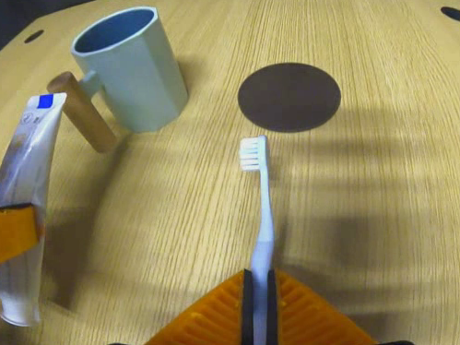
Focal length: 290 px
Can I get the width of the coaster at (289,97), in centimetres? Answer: 8.7
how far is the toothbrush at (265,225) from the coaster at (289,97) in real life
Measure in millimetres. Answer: 133
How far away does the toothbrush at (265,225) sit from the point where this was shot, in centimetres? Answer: 15.7
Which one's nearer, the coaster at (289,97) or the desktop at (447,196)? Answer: desktop
